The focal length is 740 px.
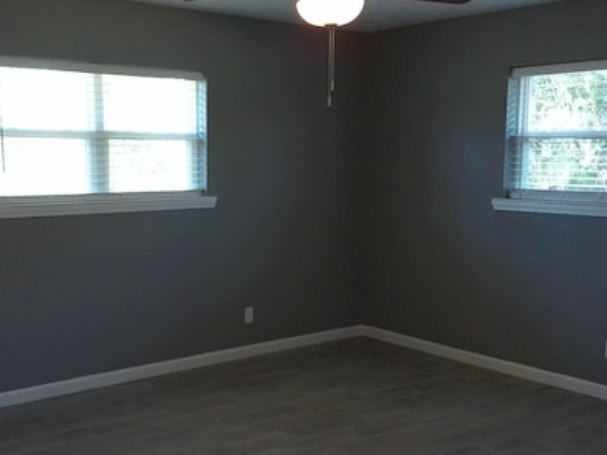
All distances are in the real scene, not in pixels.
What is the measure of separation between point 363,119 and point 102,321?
2698mm

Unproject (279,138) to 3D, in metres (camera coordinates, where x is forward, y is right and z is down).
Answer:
(5.59, -0.18, -0.67)

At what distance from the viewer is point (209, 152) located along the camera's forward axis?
516cm

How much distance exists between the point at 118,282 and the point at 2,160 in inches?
42.2

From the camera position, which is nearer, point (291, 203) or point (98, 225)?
point (98, 225)

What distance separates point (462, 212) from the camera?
5495 millimetres

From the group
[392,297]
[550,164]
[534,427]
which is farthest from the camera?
[392,297]

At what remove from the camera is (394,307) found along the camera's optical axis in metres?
6.02

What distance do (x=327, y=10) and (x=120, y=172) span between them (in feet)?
7.22

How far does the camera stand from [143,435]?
12.8 feet

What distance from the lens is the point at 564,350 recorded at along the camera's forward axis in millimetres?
4930

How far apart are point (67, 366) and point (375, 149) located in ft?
9.70

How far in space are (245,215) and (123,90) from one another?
1284 mm

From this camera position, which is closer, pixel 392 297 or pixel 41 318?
pixel 41 318

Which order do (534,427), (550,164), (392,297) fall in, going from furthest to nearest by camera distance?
(392,297)
(550,164)
(534,427)

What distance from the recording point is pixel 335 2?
305cm

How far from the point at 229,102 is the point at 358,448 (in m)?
2.60

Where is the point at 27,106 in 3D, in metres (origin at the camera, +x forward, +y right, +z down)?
(4.33, -1.63, -0.72)

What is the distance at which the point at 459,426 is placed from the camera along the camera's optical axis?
4182 mm

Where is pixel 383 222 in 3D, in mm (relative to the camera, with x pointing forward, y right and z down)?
(6042, 637, -42)

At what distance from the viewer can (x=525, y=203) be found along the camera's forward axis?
5.11m

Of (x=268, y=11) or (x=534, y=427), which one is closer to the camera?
(x=534, y=427)

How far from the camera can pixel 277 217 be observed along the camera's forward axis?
18.5ft
